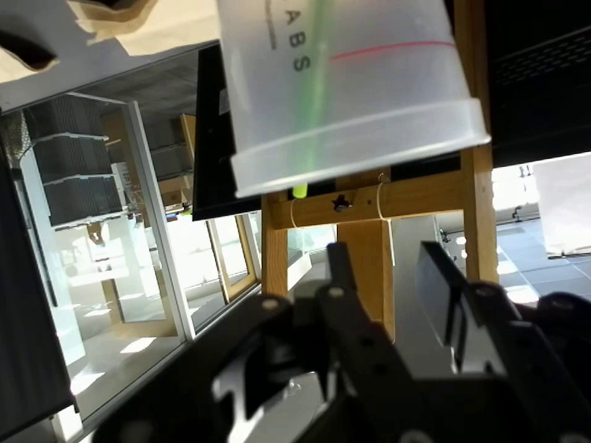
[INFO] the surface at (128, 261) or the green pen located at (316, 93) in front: green pen located at (316, 93)
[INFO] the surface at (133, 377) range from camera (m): 3.461
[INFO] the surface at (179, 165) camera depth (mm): 4945
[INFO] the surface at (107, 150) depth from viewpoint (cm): 362.2
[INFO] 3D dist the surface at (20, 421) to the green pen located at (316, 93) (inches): 96.2
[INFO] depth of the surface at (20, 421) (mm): 2025
